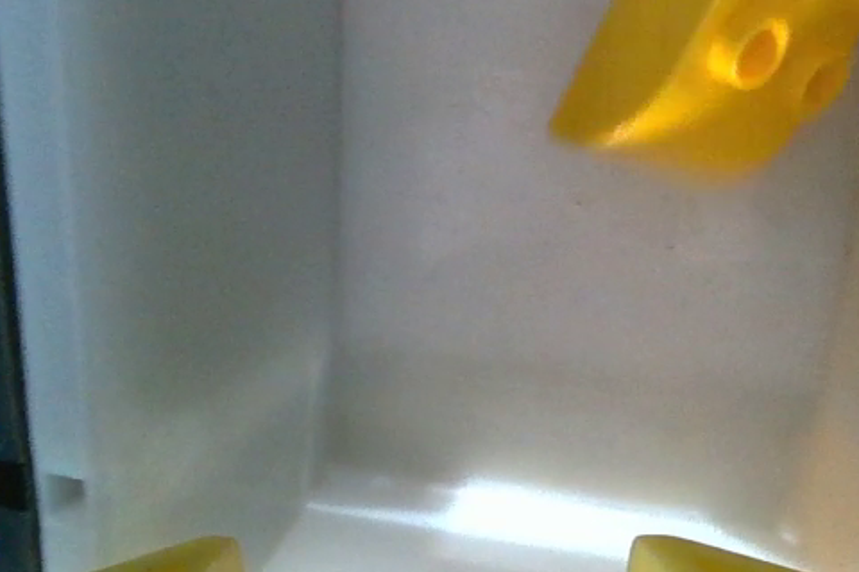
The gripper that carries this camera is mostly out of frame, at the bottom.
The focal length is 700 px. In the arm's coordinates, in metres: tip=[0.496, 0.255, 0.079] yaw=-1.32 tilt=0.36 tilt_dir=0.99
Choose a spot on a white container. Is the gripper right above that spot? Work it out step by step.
White container: pixel (564, 340)
Going straight down, the gripper lands at: (502, 417)
Gap right in the image ≈ 0.013 m
Gap up in the image ≈ 0.017 m
Image right, in the arm's axes = (cos(yaw), sin(yaw)) = (cos(-1.32), sin(-1.32)) = (0.248, -0.969)
Image up, in the arm's axes = (-sin(yaw), cos(yaw)) = (0.969, 0.248)
Move = gap right × image right + gap up × image up = 0.013 × (0.248, -0.969) + 0.017 × (0.969, 0.248) = (0.020, -0.008) m
Goal = tip + move = (0.496, 0.255) + (0.020, -0.008) = (0.516, 0.247) m
Length of the move = √(0.020² + (-0.008)²) = 0.022 m
Lined up (within 0.02 m)? 0.022 ≥ 0.02, so no
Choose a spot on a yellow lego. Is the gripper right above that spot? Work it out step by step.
Yellow lego: pixel (761, 25)
Going straight down, the gripper lands at: (502, 417)
Gap right in the image ≈ 0.042 m
Gap up in the image ≈ 0.073 m
Image right, in the arm's axes = (cos(yaw), sin(yaw)) = (cos(-1.32), sin(-1.32)) = (0.248, -0.969)
Image up, in the arm's axes = (-sin(yaw), cos(yaw)) = (0.969, 0.248)
Move = gap right × image right + gap up × image up = 0.042 × (0.248, -0.969) + 0.073 × (0.969, 0.248) = (0.081, -0.023) m
Goal = tip + move = (0.496, 0.255) + (0.081, -0.023) = (0.577, 0.232) m
Length of the move = √(0.081² + (-0.023)²) = 0.084 m
Lined up (within 0.02 m)? 0.084 ≥ 0.02, so no
